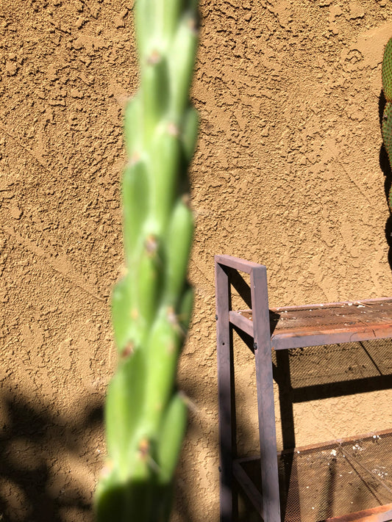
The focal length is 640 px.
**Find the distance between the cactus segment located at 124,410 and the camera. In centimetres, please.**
20.1

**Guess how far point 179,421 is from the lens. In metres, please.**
0.209

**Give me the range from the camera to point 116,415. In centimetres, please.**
20.3

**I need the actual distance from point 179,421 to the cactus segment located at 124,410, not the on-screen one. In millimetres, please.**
19

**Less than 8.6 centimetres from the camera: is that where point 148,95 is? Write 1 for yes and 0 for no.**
0

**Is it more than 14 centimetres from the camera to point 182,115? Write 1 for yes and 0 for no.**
1

